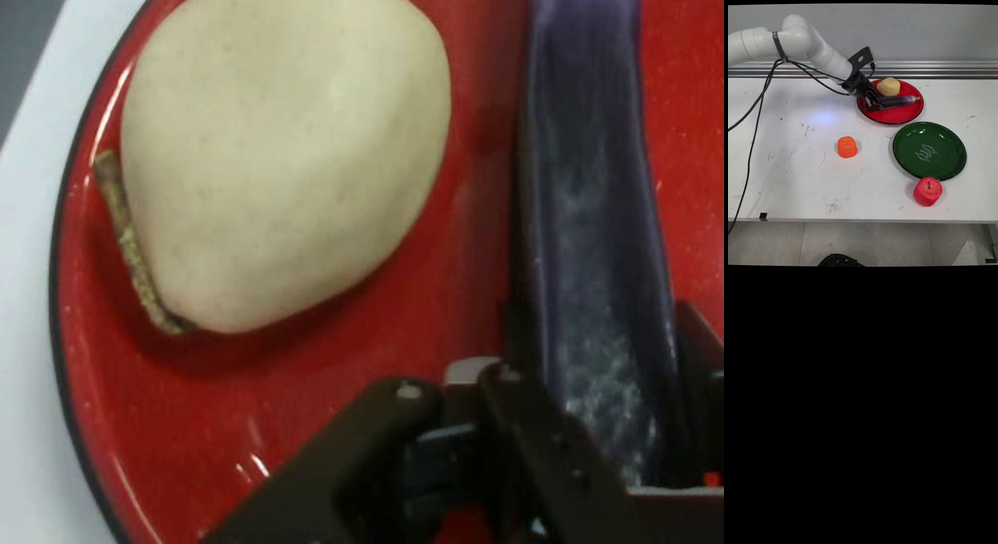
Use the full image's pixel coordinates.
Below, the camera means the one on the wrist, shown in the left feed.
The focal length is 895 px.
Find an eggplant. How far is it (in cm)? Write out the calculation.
Position in the image: (590, 189)
Edge pixels: (518, 165), (645, 154)
Size in pixels = √((645 - 518)² + (165 - 154)²) = 127 px
True size ≈ 2.8 cm
Depth = focal length · true size / size in pixels = 895 · 2.8 / 127 = 19.7 cm
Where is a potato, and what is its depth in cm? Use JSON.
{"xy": [278, 137], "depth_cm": 18.3}
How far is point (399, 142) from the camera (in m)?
0.197
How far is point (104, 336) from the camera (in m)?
0.207
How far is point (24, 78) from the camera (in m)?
0.272
